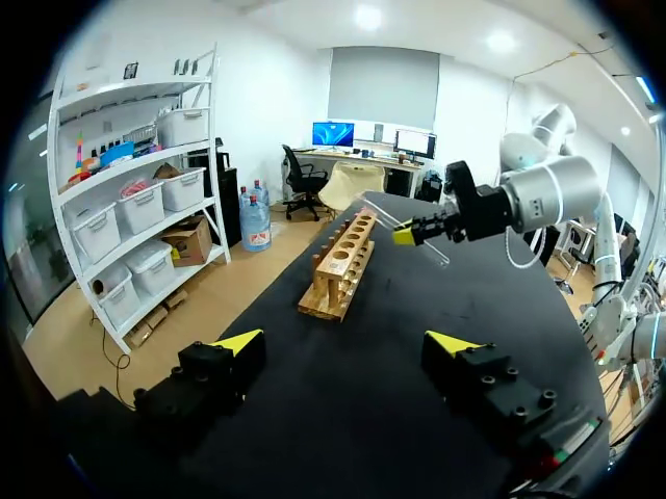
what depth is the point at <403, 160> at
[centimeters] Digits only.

231.9

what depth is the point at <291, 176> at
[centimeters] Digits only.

228.8

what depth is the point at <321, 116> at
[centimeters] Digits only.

277.3

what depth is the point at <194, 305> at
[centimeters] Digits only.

120.2

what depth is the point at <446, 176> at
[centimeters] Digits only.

28.4

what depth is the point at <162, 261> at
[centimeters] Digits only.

101.5

